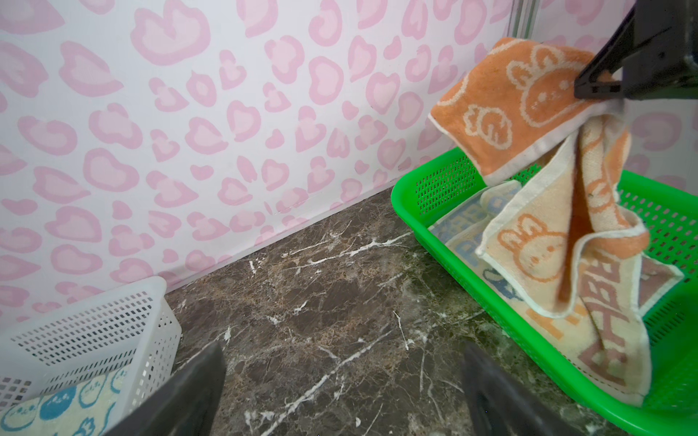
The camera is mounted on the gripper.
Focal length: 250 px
- Measure the sideways offset of the green basket at pixel 434,188 from the jaws.
1. left by 18.0 cm 2. right by 18.0 cm
- 2
- hmm, the towel at pixel 563,244... left of my hand or right?
1. left 2. right
- 2
- Compute the distance along the gripper's forward axis from the finger tips to the green basket at pixel 434,188.
1. 36.1 cm 2. 17.7 cm
- 1
- How much approach distance remains between the fingertips and the towel at pixel 563,244?
1. 13.8 cm 2. 6.8 cm 3. 3.4 cm 4. 27.9 cm
- 1
